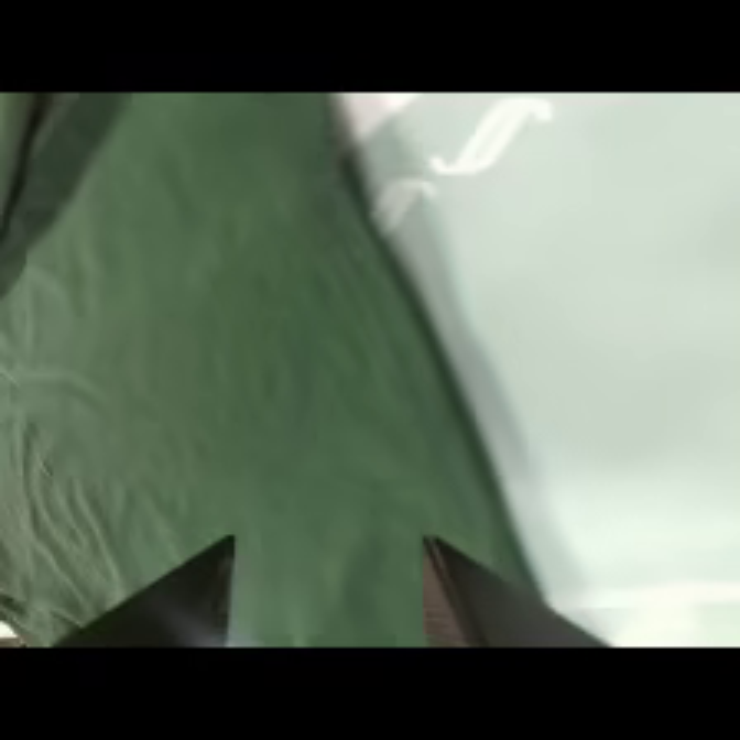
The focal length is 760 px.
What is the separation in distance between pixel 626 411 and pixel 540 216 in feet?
0.164

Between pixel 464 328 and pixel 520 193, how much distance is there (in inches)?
1.58

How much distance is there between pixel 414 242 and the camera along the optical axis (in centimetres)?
20.6

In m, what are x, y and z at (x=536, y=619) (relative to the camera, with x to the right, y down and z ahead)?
(0.040, 0.039, 0.142)

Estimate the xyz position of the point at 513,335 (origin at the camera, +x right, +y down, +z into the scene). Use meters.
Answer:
(0.049, -0.019, 0.193)

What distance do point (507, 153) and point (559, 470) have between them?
8.1cm

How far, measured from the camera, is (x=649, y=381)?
17.2 centimetres

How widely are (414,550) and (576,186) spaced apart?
0.412 ft

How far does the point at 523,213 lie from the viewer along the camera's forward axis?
0.179 metres

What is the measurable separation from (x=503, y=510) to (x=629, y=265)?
8.2 cm

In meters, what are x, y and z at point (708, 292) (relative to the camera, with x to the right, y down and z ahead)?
(0.079, -0.024, 0.156)

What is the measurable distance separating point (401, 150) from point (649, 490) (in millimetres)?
106

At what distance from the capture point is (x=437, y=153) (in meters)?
0.190

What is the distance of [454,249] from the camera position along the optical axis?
0.197m

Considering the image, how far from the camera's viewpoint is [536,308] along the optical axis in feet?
0.608

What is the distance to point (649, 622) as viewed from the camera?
0.197m

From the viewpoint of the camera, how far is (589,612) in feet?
0.689

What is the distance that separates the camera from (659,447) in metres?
0.176
